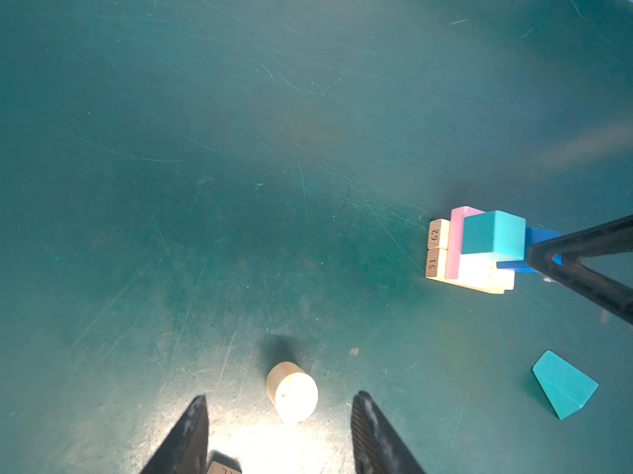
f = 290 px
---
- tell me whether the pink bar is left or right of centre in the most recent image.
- Right.
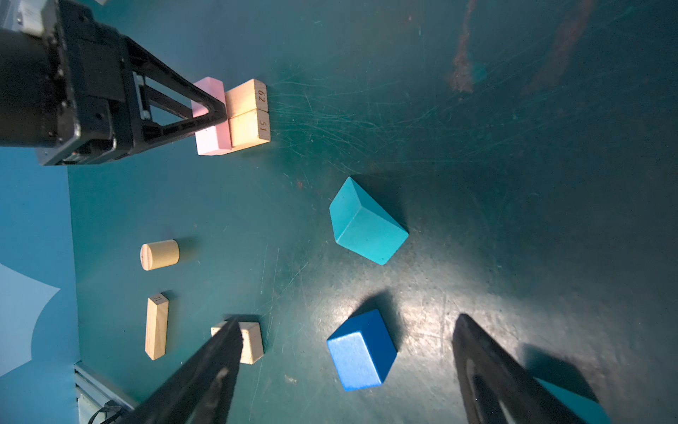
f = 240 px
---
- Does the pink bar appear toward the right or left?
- Left.
